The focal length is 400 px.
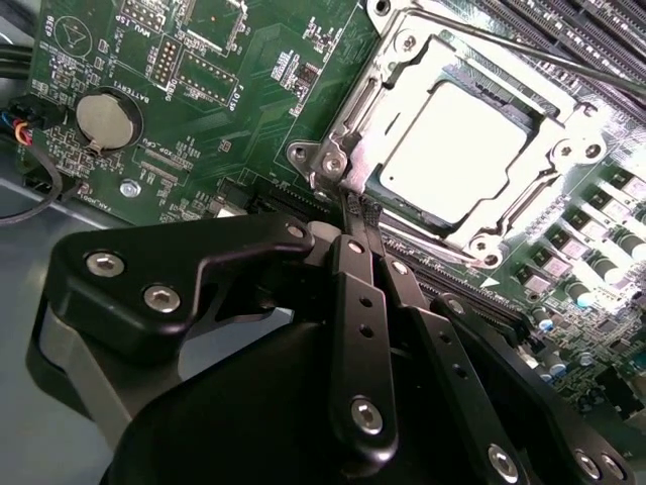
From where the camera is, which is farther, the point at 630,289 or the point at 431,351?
the point at 630,289

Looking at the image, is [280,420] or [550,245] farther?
[550,245]

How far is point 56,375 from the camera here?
78 millimetres

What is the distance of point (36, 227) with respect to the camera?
14.5 centimetres

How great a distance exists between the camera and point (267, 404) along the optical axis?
0.07m

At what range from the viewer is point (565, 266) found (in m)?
0.17

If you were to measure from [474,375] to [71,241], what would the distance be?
0.09 m

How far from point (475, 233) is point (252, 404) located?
0.406 ft

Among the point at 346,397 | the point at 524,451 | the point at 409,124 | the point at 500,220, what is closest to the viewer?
the point at 346,397

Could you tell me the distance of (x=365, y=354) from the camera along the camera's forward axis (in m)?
0.08

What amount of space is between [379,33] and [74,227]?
13.4 centimetres

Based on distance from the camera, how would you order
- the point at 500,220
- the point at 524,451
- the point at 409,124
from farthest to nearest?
the point at 500,220 → the point at 409,124 → the point at 524,451

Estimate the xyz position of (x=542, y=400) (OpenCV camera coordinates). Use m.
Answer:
(0.050, 0.036, 0.090)

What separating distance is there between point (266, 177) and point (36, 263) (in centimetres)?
8.5

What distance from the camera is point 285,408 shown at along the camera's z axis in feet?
0.23

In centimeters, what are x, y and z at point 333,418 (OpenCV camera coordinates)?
(0.2, 2.8, 6.2)

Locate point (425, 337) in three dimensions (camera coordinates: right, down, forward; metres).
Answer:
(0.024, 0.023, 0.093)

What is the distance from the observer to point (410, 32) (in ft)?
0.41

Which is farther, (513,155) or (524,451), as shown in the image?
(513,155)

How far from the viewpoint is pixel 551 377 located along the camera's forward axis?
20.6 centimetres

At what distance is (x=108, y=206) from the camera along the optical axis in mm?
164

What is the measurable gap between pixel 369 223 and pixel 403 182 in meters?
0.02

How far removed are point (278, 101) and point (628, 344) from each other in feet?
0.67
